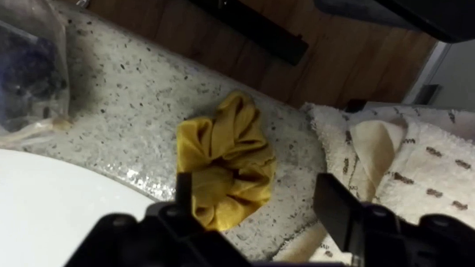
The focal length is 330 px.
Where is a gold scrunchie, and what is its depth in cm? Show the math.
Position in the image: (225, 152)
Opposite edges: (209, 118), (246, 217)
Apparent span = √((246 − 209)² + (217 − 118)²) = 106 px
True span ≈ 6.4 cm
Depth = focal length × true span / apparent span = 330 × 6.4 / 106 = 19.9 cm
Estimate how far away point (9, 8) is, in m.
0.21
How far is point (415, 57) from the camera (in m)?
0.98
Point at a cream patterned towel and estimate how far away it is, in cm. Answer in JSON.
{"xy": [398, 149], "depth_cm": 18.2}
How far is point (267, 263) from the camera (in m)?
0.10
